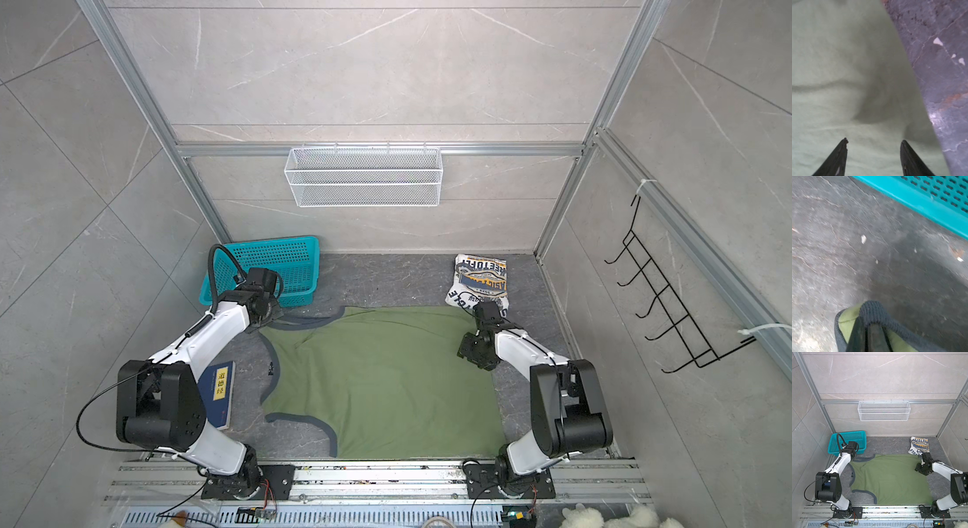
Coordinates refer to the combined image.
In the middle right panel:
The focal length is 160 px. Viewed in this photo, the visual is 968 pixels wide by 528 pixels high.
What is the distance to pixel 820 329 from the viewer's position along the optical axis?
0.220 m

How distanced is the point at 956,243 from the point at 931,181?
87 millimetres

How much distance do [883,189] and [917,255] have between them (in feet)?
0.414

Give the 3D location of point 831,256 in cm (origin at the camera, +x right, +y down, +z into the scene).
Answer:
(-6.7, -1.0, 22.0)

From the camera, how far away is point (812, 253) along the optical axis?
22.0 cm

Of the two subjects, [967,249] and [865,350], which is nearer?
[865,350]

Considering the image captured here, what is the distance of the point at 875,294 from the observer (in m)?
0.222

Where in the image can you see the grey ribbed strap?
(874, 311)

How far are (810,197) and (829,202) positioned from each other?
30 mm

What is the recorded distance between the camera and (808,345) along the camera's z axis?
0.219m

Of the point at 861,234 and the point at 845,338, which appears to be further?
the point at 861,234

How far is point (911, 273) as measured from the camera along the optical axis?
0.224 metres

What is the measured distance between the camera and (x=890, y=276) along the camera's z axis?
0.732ft

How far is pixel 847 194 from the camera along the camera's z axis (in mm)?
221

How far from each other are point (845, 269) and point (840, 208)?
0.081 m

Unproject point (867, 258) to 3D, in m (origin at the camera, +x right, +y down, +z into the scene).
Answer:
(-0.018, -0.008, 0.222)

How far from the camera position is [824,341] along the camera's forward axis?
0.220 metres

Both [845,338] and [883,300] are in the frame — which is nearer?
[845,338]
